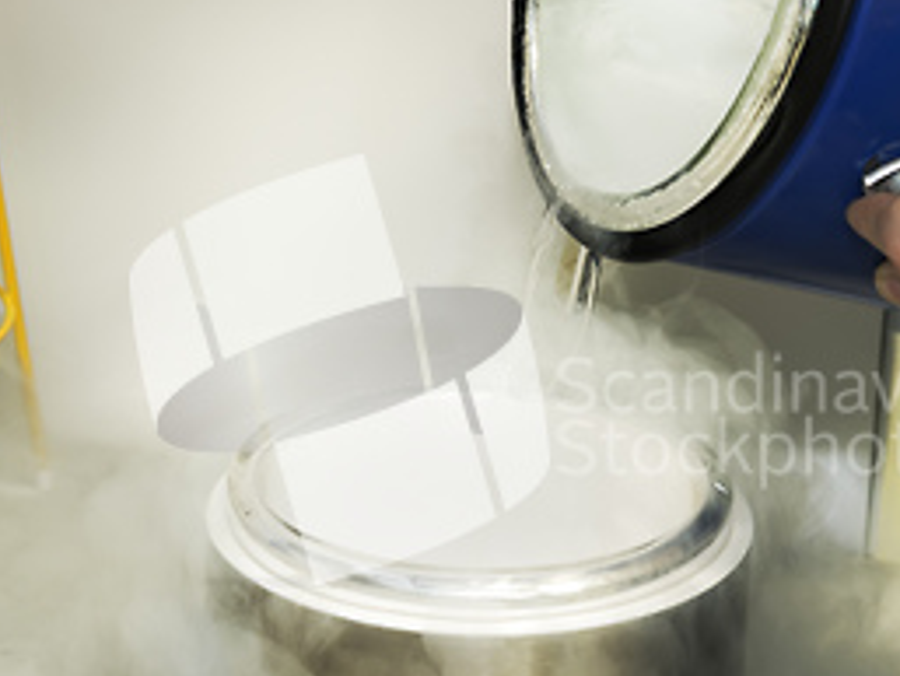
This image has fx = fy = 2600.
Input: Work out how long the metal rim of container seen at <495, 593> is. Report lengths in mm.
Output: About 180 millimetres
